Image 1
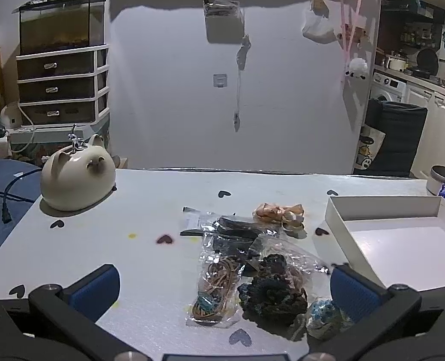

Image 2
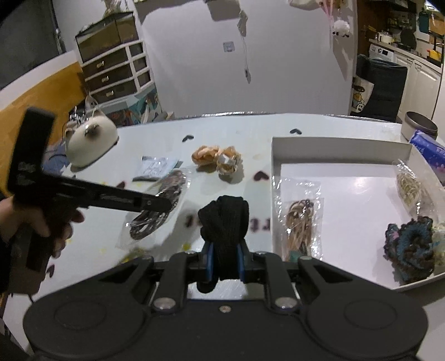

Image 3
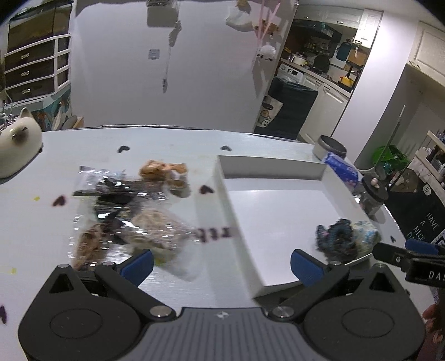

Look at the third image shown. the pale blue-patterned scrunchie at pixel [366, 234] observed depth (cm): 33.5
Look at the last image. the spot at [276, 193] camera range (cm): 44.9
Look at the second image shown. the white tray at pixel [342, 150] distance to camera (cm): 34.3
